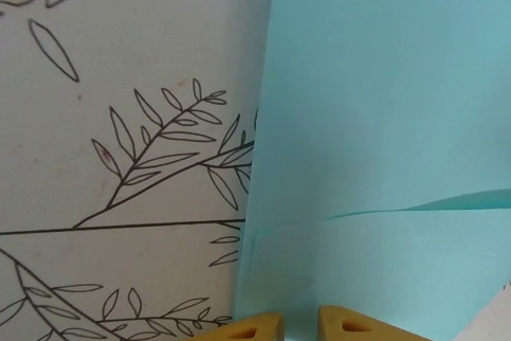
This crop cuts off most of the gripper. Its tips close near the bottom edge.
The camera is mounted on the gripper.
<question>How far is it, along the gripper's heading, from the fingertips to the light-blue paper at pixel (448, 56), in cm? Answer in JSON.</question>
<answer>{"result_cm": 1.8}</answer>
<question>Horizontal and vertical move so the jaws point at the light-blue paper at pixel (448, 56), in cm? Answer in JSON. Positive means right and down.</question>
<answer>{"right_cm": 3.0, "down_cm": -5.7}</answer>
